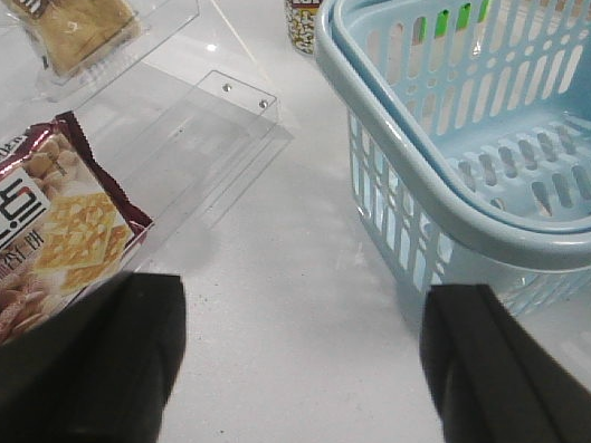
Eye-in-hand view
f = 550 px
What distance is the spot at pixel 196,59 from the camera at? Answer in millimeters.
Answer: The depth is 605 mm.
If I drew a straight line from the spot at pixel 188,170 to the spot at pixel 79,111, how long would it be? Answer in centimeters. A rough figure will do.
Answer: roughly 15 cm
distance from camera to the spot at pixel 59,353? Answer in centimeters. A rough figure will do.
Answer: About 8 cm.
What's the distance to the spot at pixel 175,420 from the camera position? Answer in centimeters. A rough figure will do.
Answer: Approximately 38 cm.
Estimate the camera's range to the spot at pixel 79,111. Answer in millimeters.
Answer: 563 mm.
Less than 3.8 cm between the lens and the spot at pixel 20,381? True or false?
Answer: False
